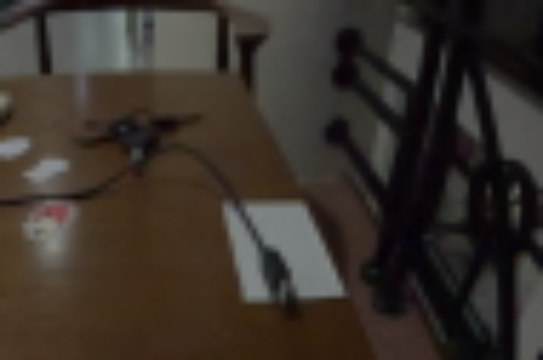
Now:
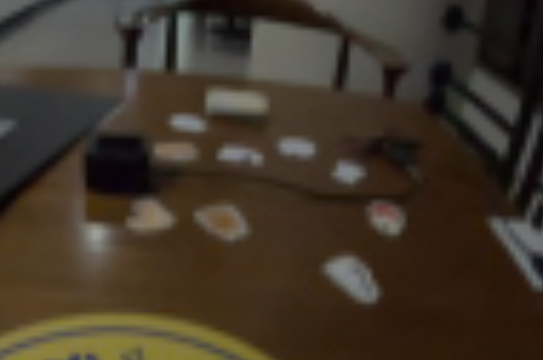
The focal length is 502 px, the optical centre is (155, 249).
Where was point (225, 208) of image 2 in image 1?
out of view
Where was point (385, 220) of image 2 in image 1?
[44, 223]
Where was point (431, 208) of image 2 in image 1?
[131, 200]
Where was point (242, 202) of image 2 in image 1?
out of view
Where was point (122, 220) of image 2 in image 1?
out of view
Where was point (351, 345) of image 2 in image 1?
out of view
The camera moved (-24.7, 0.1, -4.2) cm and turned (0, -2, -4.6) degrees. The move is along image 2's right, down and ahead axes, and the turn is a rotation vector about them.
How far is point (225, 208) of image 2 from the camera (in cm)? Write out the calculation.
Match in image 1: out of view, so can't triangulate
Estimated depth: about 37.6 cm
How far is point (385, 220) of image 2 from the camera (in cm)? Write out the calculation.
Match in image 1: (44, 223)
Lens distortion: too large to triangulate
Estimated depth: about 37.7 cm
